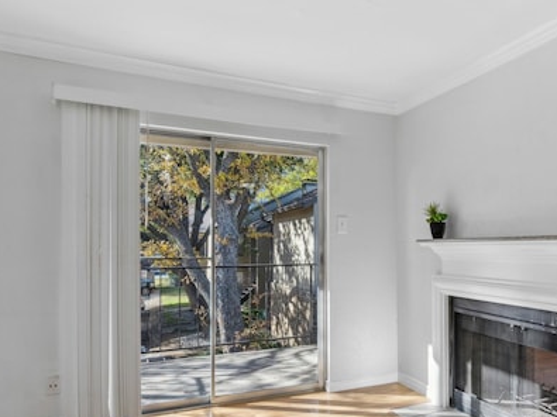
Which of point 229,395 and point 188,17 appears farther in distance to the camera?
point 229,395

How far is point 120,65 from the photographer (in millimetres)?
3154

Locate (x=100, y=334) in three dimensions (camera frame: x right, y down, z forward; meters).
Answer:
(-1.14, 0.83, 2.94)

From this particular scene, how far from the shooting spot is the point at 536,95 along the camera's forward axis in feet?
8.33

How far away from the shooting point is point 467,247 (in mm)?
2818

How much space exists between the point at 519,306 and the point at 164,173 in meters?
2.59

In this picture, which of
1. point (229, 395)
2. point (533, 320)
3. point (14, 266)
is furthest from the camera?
point (229, 395)

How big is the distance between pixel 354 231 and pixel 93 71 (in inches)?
88.0

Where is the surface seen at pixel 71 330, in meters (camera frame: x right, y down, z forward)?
(-1.30, 0.78, 2.89)

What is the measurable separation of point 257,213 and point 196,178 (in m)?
0.54

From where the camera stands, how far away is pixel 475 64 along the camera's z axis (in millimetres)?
2975

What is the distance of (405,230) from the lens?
3.72 meters

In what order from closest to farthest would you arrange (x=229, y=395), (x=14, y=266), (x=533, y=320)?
(x=533, y=320) → (x=14, y=266) → (x=229, y=395)

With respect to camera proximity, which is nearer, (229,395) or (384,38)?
(384,38)

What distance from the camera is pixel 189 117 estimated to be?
3309 mm

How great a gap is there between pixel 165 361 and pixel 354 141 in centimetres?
235

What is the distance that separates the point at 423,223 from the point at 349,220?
0.61 m

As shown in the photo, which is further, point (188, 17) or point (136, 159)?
point (136, 159)

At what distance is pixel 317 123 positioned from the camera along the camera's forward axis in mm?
3618

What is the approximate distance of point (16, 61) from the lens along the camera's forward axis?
296 centimetres

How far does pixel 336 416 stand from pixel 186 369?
130cm

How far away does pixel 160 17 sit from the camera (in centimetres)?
260

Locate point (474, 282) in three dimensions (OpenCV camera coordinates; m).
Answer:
(1.30, 0.49, 2.80)
